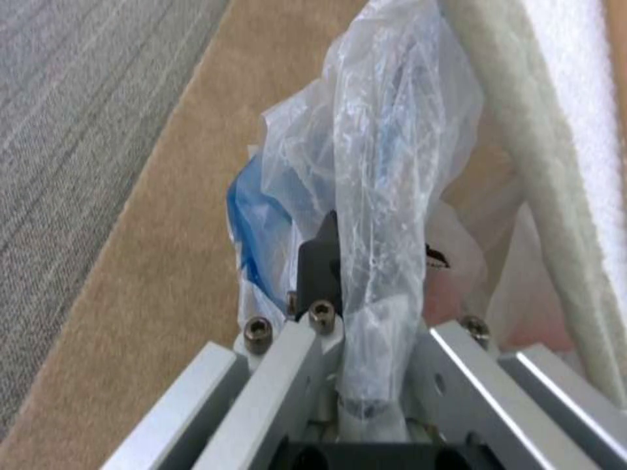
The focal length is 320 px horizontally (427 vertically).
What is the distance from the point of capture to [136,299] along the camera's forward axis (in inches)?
16.15

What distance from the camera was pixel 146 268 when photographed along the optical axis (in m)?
0.430

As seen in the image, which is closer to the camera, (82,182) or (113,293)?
(113,293)

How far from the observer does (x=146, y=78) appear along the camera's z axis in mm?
562

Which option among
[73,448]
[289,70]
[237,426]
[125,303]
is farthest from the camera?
[289,70]

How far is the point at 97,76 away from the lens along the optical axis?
21.11 inches

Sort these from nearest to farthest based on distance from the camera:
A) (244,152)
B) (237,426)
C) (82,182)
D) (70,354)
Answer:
(237,426), (70,354), (82,182), (244,152)

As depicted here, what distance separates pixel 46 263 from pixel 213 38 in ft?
1.437

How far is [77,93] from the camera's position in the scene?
0.512 metres

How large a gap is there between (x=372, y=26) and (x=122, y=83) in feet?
1.853

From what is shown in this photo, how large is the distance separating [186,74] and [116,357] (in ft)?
1.299

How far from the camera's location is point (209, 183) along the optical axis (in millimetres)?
509

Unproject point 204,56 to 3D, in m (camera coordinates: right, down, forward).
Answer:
(-0.213, -0.267, 0.620)

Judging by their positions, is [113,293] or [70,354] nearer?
[70,354]

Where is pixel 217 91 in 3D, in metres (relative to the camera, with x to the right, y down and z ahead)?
(-0.179, -0.205, 0.592)

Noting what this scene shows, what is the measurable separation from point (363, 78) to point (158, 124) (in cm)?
50.8

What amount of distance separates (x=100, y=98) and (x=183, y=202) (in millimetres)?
205

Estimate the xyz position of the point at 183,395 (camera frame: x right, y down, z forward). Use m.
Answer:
(-0.030, 0.027, 0.073)

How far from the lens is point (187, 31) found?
0.639m

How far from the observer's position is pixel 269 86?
635 millimetres

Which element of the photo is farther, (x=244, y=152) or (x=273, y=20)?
(x=273, y=20)

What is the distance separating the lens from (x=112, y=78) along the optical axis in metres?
0.544

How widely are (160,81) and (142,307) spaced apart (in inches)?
12.70
